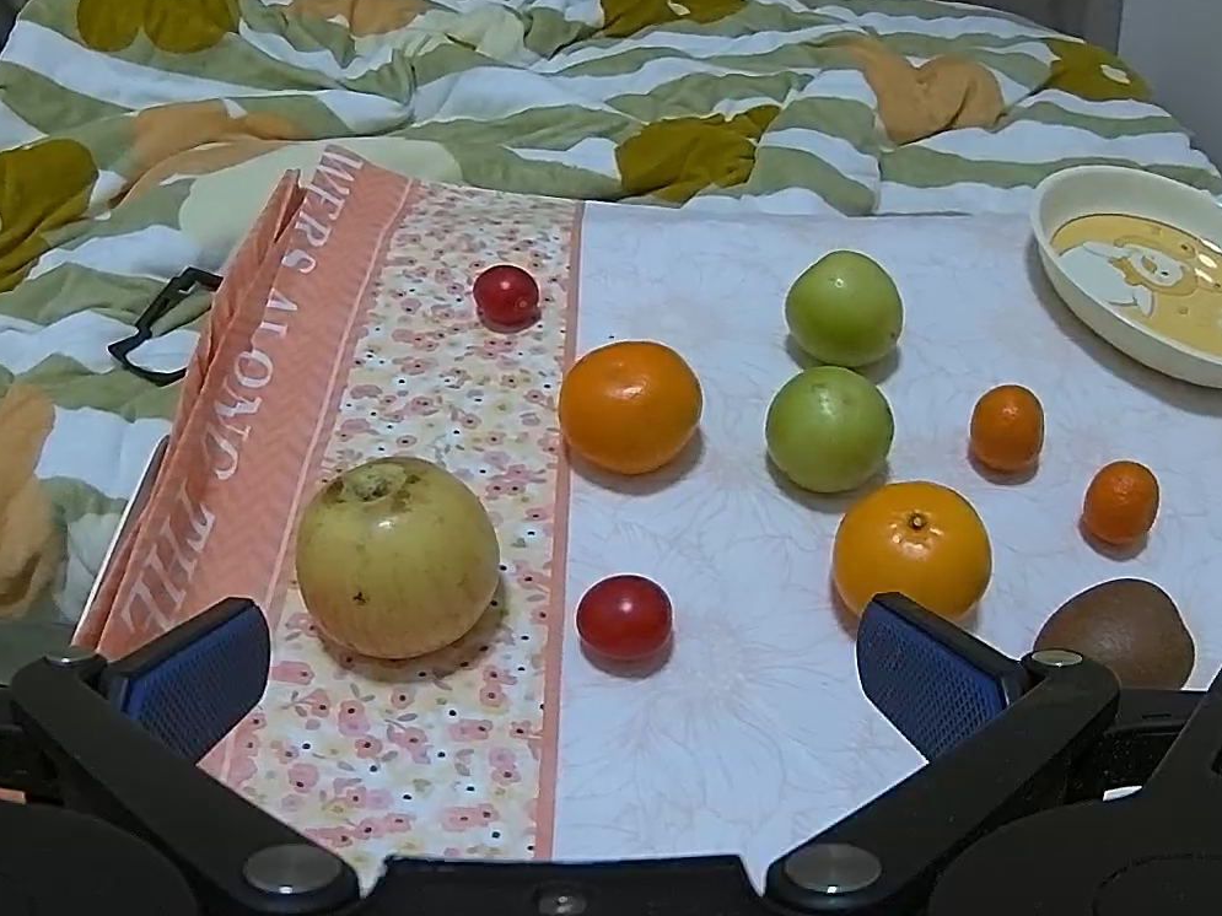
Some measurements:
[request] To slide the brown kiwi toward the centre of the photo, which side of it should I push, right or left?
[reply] Right
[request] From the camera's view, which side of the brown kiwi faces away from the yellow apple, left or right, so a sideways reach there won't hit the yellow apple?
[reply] Right
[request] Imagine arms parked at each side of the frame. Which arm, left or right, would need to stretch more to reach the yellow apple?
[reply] Right
